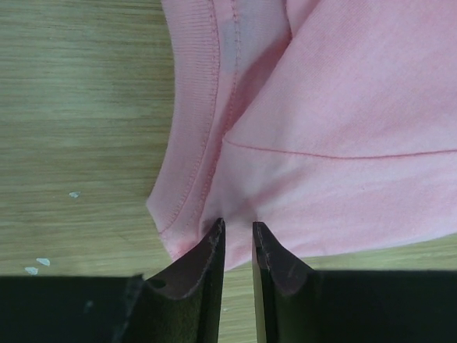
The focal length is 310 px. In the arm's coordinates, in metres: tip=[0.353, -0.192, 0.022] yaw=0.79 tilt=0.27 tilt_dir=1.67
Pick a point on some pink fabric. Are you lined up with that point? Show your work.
Pink fabric: pixel (335, 120)
Spot straight below the gripper: (238, 220)
Offset right in the image: about 0.038 m
Offset up in the image: about 0.054 m
Image right, in the arm's axes = (cos(yaw), sin(yaw)) = (cos(0.79), sin(0.79)) = (0.704, 0.710)
Image up, in the arm's axes = (-sin(yaw), cos(yaw)) = (-0.710, 0.704)
Move = offset right * image right + offset up * image up = 0.038 * (0.704, 0.710) + 0.054 * (-0.710, 0.704) = (-0.012, 0.065) m
Goal = tip + move = (0.353, -0.192) + (-0.012, 0.065) = (0.341, -0.127) m
Length of the move = sqrt((-0.012)^2 + 0.065^2) = 0.066 m
Lined up (within 0.02 m)? 0.066 >= 0.02, so no
